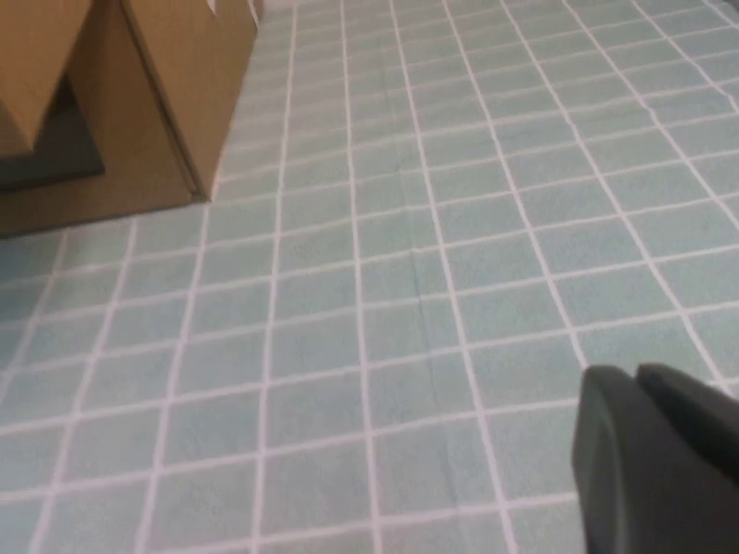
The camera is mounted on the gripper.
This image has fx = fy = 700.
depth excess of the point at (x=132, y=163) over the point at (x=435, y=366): 12 cm.
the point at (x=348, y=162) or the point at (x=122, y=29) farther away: The point at (x=348, y=162).
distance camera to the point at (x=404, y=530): 26 cm.
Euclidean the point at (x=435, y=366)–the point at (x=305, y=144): 24 cm.
